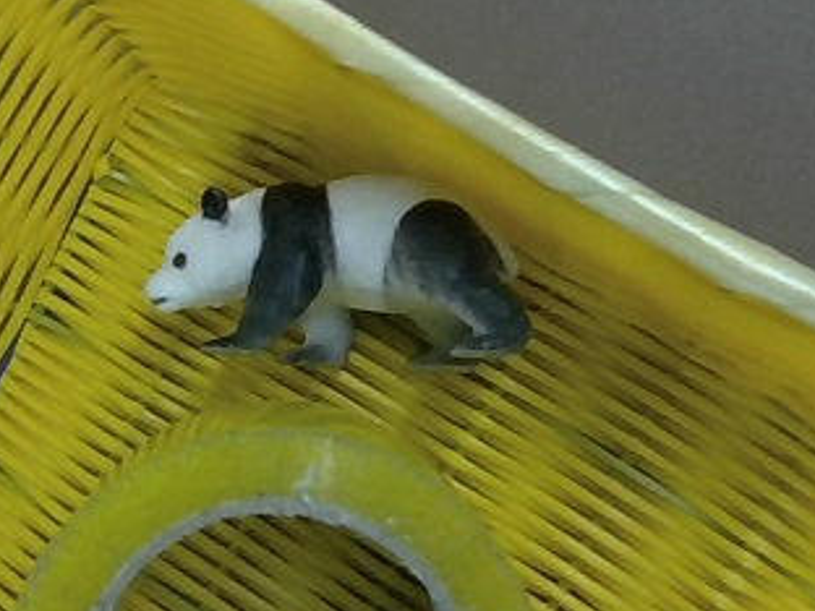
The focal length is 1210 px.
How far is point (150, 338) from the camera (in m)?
0.318
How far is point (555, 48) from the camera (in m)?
0.307
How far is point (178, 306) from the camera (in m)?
0.284
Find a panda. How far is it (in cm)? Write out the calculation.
Position in the image: (367, 241)
Edges: (158, 270), (513, 270)
Span in the image = 513 - 158 = 355 px
Actual span ≈ 8.3 cm
Depth = focal length · actual span / span in the image = 1210 · 8.3 / 355 = 28.3 cm
